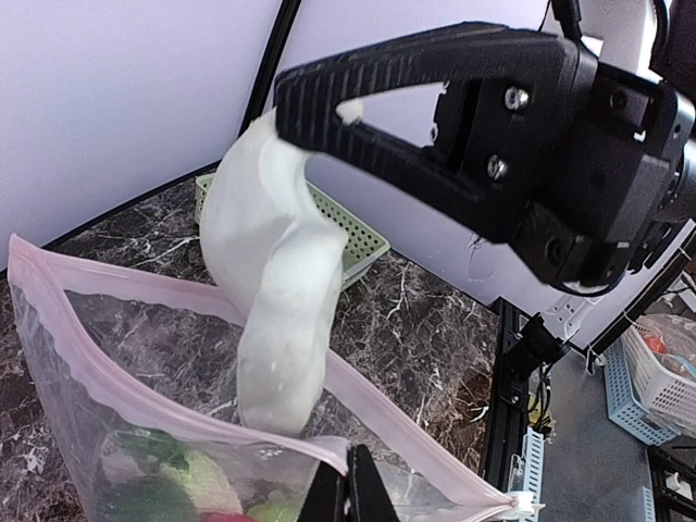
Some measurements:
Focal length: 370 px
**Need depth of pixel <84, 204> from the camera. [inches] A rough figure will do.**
20 inches.

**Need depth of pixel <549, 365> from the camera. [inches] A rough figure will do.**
25 inches.

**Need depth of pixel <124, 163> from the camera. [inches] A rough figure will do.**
22 inches.

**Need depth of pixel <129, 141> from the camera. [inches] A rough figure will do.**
21 inches.

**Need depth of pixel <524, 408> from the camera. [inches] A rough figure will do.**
22 inches.

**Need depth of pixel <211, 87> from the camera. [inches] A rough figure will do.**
26 inches.

